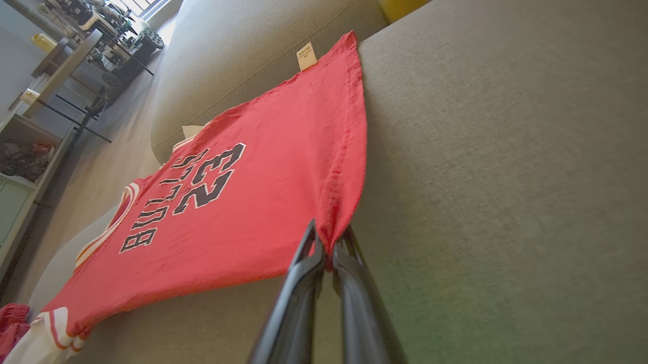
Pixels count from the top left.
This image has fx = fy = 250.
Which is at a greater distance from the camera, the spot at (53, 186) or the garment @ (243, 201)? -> the spot at (53, 186)
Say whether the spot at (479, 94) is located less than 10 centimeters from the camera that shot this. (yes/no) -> no
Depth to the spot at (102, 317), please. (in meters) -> roughly 0.195 meters
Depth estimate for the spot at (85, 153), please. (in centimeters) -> roughly 201.6 centimeters
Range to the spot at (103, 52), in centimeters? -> roughly 233.5 centimeters
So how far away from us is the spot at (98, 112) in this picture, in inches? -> roughly 91.2 inches
